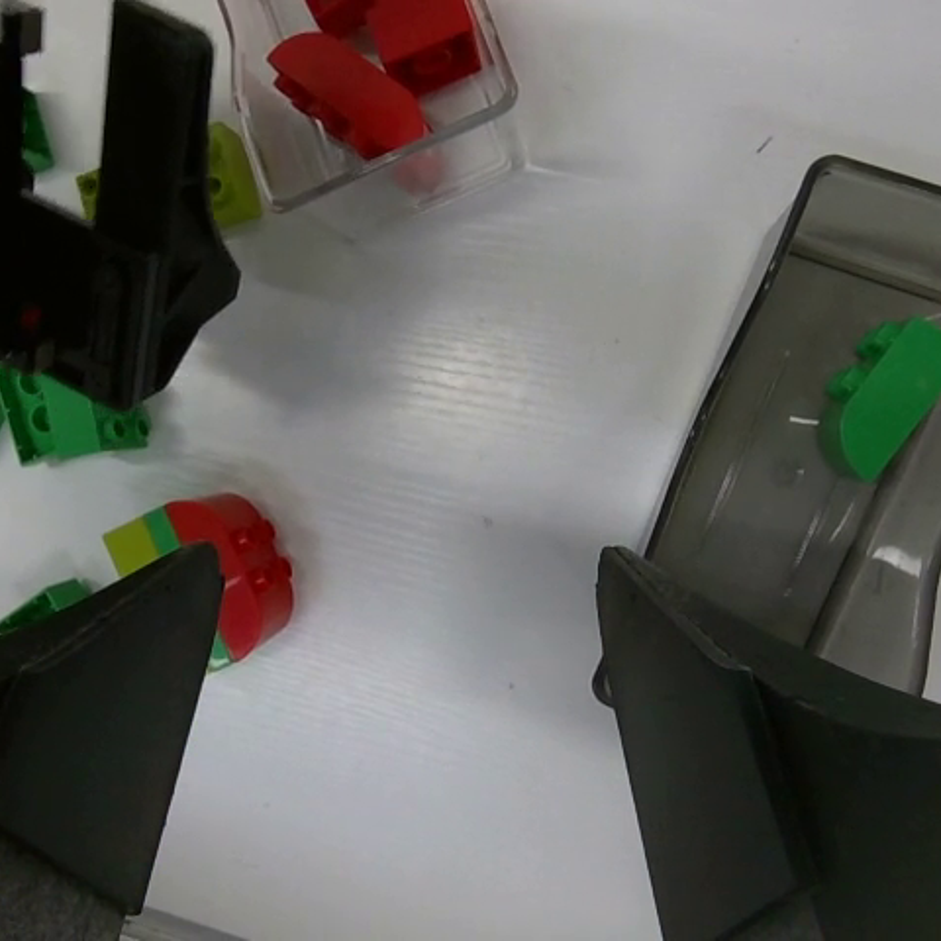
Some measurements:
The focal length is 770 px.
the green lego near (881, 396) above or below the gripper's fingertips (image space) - above
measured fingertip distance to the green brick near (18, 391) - 23.9 cm
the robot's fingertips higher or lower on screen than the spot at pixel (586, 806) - higher
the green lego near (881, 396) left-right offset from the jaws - right by 13.7 cm
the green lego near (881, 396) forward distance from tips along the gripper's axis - 8.0 cm
